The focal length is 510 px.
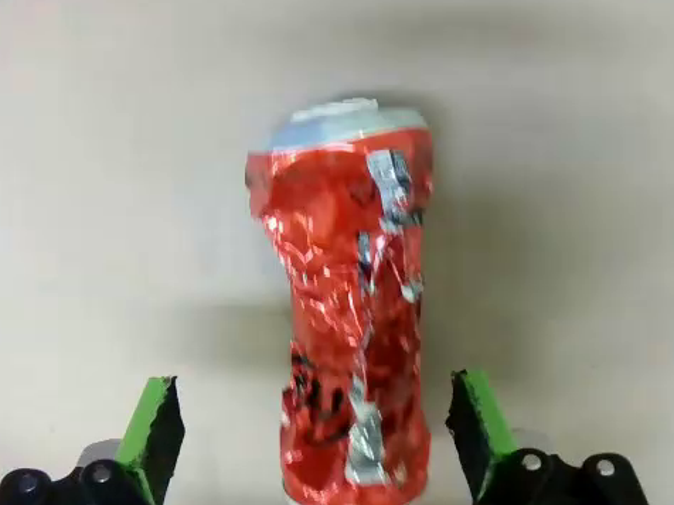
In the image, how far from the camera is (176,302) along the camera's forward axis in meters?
0.188

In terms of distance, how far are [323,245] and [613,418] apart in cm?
14.4

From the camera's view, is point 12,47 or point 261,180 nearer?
point 261,180

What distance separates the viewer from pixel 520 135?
0.161 m

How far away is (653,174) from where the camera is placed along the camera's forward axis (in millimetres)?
158

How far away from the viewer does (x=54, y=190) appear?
7.23 inches

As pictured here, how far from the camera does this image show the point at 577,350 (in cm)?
17.5

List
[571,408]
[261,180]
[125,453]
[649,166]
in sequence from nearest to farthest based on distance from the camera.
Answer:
[125,453] < [261,180] < [649,166] < [571,408]

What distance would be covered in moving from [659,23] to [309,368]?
0.171 m

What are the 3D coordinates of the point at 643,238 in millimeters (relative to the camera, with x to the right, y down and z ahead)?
(112, -4, 163)

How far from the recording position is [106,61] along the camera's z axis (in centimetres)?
17.0

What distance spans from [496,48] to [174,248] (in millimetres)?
134

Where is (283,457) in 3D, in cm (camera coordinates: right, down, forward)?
(-1.7, 6.8, 15.9)

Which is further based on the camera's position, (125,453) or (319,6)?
(319,6)

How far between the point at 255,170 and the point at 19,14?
0.138m

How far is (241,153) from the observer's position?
172 millimetres

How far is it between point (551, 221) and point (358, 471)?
0.104m

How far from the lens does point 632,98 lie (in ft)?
0.501

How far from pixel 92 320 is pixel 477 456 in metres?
0.160

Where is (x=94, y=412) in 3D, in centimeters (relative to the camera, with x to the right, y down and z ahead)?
(-11.0, 7.4, 20.7)

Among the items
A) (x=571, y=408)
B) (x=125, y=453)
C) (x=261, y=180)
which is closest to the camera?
(x=125, y=453)

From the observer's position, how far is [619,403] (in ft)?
0.586

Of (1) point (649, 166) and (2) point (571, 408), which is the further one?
(2) point (571, 408)
